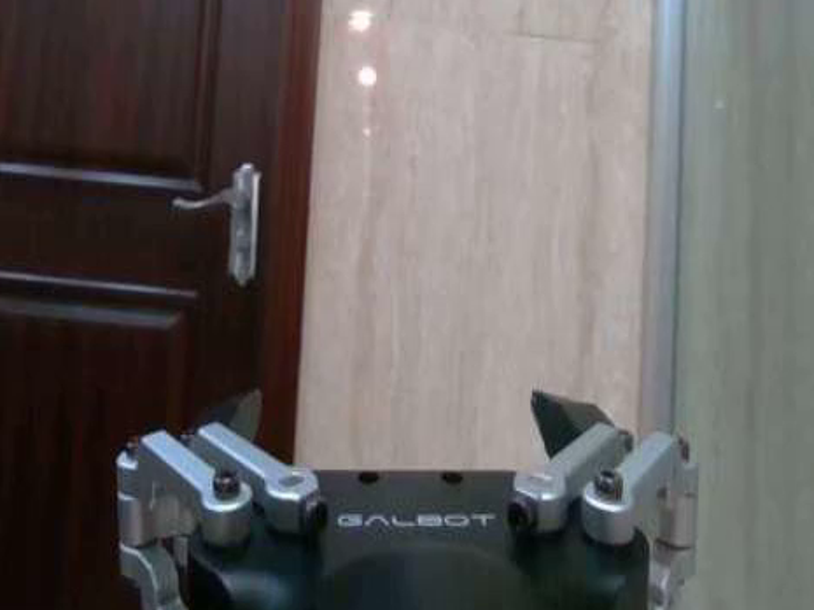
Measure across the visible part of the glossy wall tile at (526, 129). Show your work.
True span ≈ 51.4 cm
Opposite edges: (315, 122), (647, 133)
Span in the image = √((647 - 315)² + (133 - 122)²) = 332 px
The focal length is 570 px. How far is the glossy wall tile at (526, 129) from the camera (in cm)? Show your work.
Depth = focal length · true span / span in the image = 570 · 51.4 / 332 = 88.2 cm
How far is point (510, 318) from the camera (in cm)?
85.9
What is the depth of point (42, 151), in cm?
97.7
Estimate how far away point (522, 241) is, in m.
0.866
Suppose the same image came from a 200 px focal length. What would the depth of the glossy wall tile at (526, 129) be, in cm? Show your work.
Depth = focal length · true span / span in the image = 200 · 51.4 / 332 = 31.0 cm
